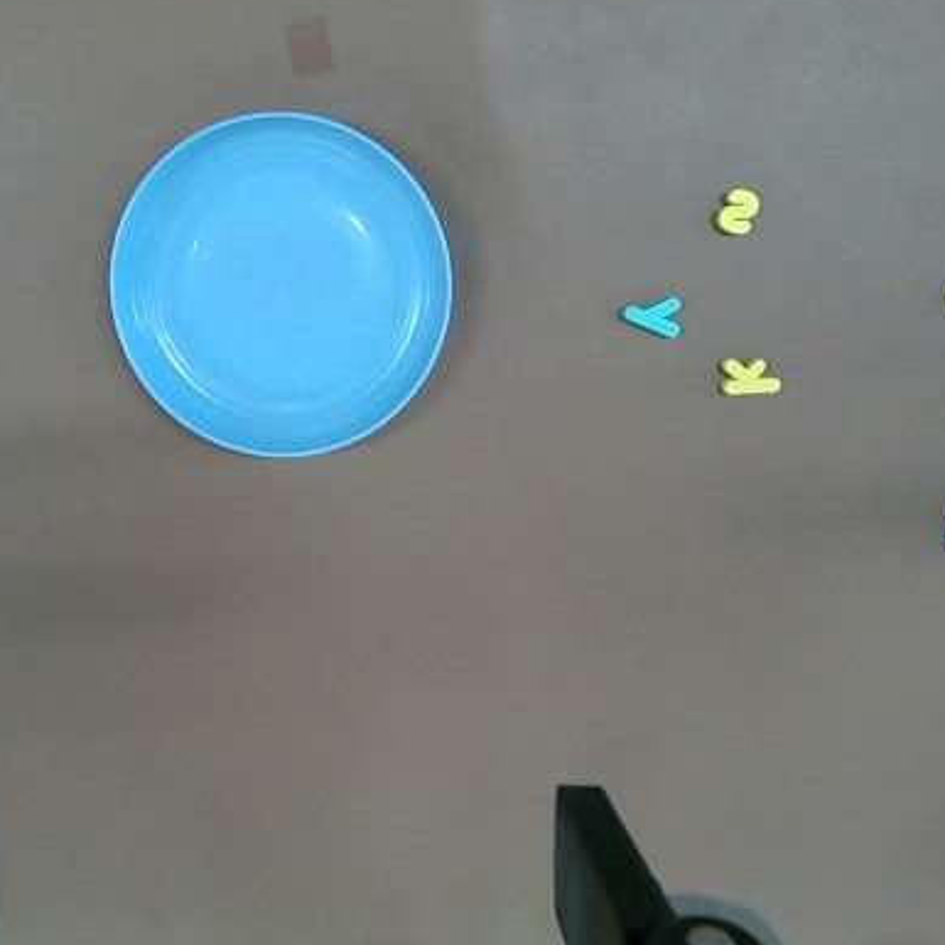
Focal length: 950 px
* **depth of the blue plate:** 567 mm
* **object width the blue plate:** 199 mm
